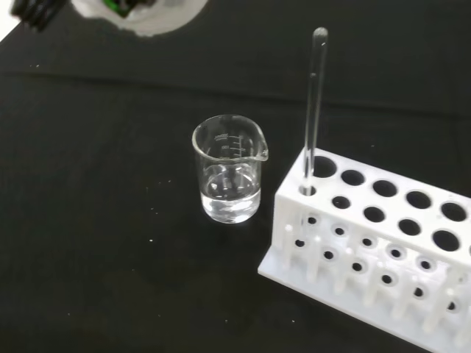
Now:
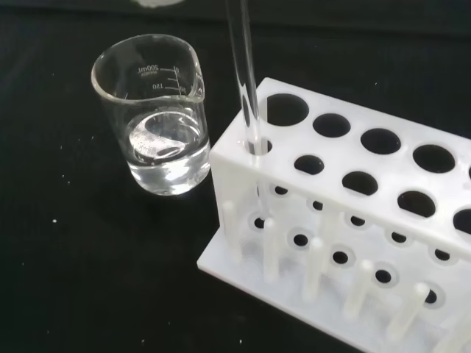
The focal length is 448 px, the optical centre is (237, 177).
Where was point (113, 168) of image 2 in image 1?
[188, 204]
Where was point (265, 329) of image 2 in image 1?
[308, 314]
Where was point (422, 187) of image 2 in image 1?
[412, 217]
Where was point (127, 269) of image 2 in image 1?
[208, 274]
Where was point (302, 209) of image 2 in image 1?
[328, 234]
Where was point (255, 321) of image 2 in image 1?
[301, 309]
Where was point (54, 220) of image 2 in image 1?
[151, 240]
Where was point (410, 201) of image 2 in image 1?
[404, 226]
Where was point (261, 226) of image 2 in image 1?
[302, 245]
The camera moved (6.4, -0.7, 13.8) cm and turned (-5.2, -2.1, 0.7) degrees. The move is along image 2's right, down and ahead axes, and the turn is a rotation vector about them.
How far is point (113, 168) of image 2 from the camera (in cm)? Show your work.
In image 1: (188, 204)
Lens distortion: small
With the camera's turn undone = (188, 204) rotated by (5.2, 2.1, -0.7) degrees = (205, 164)
Parallax in x = 205 - 113 = 92 px
Pixels from centre = 205 - 237 = -32 px
Depth = (focal length * move right - pixels from centre * move ahead) / parallax = (448 * 6.4 - (-32) * 13.8) / 92 = (2867.2 - (-441.6)) / 92 = 3308.8 / 92 = 36.0 cm
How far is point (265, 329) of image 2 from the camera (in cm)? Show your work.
In image 1: (308, 314)
Lens distortion: small
With the camera's turn undone = (308, 314) rotated by (5.2, 2.1, -0.7) degrees = (325, 270)
Parallax in x = 325 - 265 = 60 px
Pixels from centre = 325 - 237 = 88 px
Depth = (focal length * move right - pixels from centre * move ahead) / parallax = (448 * 6.4 - 88 * 13.8) / 60 = (2867.2 - 1214.4) / 60 = 1652.8 / 60 = 27.5 cm
